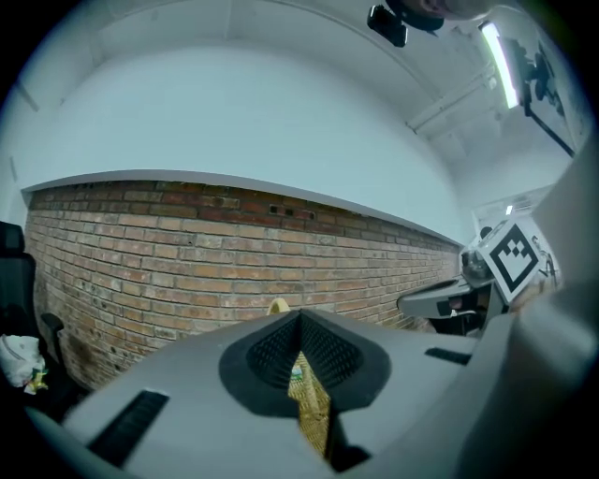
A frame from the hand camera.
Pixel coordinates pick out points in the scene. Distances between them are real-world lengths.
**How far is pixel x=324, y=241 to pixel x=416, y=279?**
It comes to 1021 mm.

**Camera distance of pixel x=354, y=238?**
Depth: 785 mm.

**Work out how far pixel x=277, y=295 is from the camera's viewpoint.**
Looks like 593 mm.

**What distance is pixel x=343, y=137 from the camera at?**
Depth: 675 mm.

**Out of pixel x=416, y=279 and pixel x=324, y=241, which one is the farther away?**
Probably pixel x=416, y=279.

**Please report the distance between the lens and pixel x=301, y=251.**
It's about 660 mm away.

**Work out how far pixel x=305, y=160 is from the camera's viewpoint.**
Approximately 562 mm.

